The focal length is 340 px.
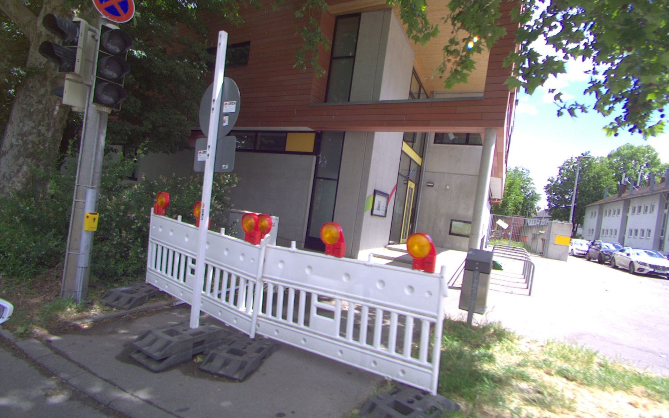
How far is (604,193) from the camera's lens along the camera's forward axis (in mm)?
59505

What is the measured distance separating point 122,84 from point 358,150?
7.06 m

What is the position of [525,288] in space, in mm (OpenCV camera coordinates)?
(4825, 1709, 8726)

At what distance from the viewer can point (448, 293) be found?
24.0 ft

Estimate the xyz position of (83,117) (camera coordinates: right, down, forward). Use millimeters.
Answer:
(-2774, -1066, 3778)

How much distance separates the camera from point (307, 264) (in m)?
8.80

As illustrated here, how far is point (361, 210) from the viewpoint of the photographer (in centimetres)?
1006

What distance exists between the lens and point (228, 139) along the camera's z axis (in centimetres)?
327

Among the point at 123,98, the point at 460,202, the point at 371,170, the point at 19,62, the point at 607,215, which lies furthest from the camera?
the point at 607,215

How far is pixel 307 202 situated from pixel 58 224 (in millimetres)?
6549

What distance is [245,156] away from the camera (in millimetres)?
12190

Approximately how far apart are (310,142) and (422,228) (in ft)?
24.2

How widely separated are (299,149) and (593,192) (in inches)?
2624

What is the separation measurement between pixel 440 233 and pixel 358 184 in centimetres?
686

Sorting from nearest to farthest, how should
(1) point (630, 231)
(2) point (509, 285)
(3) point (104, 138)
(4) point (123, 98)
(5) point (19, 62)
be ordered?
1. (4) point (123, 98)
2. (3) point (104, 138)
3. (5) point (19, 62)
4. (2) point (509, 285)
5. (1) point (630, 231)

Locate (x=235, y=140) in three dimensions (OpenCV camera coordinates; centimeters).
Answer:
(-94, -70, 320)

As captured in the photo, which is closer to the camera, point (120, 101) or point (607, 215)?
point (120, 101)

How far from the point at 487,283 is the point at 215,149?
153 inches

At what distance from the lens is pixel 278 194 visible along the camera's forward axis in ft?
37.3

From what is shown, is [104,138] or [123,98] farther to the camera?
[104,138]

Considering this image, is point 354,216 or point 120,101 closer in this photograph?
point 120,101

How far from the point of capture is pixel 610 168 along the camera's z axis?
224 feet

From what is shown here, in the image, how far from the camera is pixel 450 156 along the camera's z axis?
1538 cm
